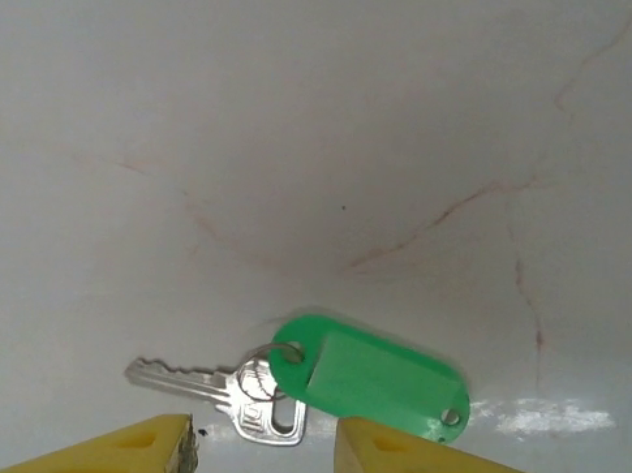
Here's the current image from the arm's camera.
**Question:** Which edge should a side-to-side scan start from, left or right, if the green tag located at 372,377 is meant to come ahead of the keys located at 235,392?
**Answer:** Right.

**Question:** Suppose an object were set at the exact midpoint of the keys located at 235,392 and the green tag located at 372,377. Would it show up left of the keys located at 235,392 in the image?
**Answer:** No.

